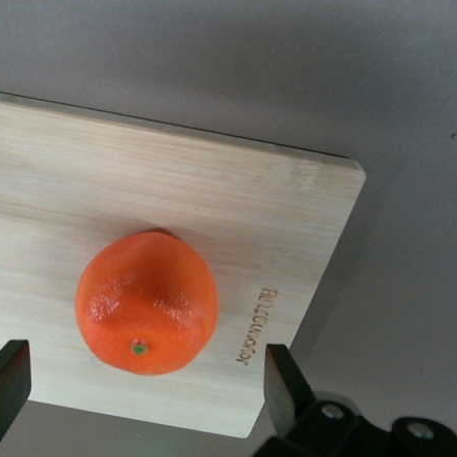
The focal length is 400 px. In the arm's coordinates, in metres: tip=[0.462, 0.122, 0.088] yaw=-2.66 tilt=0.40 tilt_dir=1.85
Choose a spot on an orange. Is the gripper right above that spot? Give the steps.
Orange: at (146, 303)
Going straight down, the gripper lands at: (155, 320)
Offset right in the picture ≈ -0.004 m
Offset up in the picture ≈ 0.009 m
Picture right, in the arm's axes = (cos(yaw), sin(yaw)) = (cos(-2.66), sin(-2.66)) = (-0.886, -0.463)
Picture up, in the arm's axes = (-sin(yaw), cos(yaw)) = (0.463, -0.886)
Move = offset right · picture right + offset up · picture up = -0.004 · (-0.886, -0.463) + 0.009 · (0.463, -0.886) = (0.008, -0.006) m
Goal = tip + move = (0.462, 0.122) + (0.008, -0.006) = (0.470, 0.116) m
Distance to move = √(0.008² + (-0.006)²) = 0.010 m
Lined up (within 0.02 m)? 0.010 < 0.02, so yes
